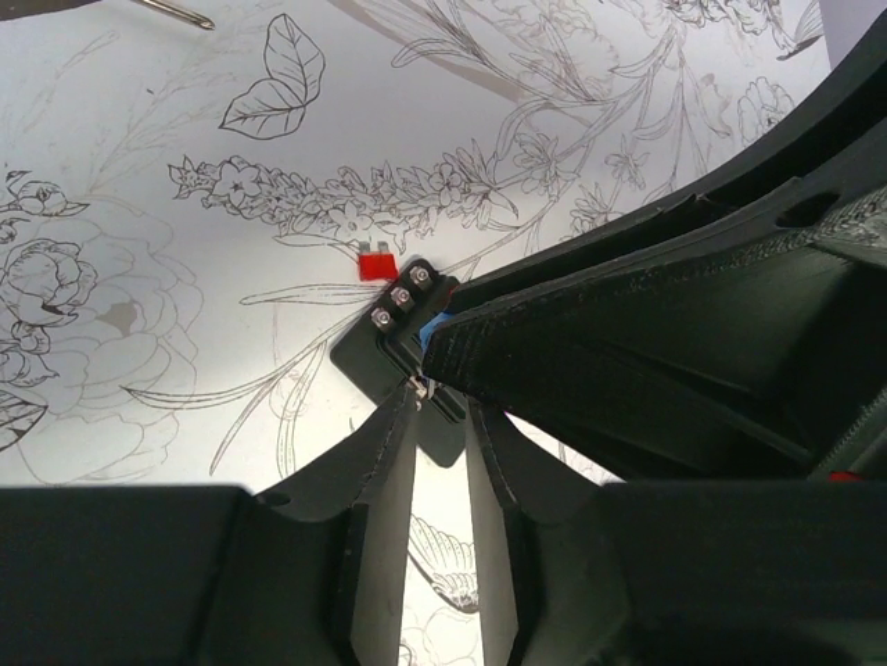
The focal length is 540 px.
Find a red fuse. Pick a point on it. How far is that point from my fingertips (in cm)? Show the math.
Where the fingertips would meet: at (421, 400), depth ≈ 15.0 cm
Red fuse: at (377, 264), depth ≈ 26.4 cm
Forward = object depth − fingertip depth = 26.4 − 15.0 = 11.4 cm
Right of the fingertips ≈ -2.6 cm
Down from the fingertips ≈ -5.2 cm
Straight-line distance = √(forward² + right² + down²) = √(11.4² + (-2.6)² + (-5.2)²) = 12.8 cm
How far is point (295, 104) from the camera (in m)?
0.250
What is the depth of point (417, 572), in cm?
26.7
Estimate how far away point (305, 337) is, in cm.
24.6
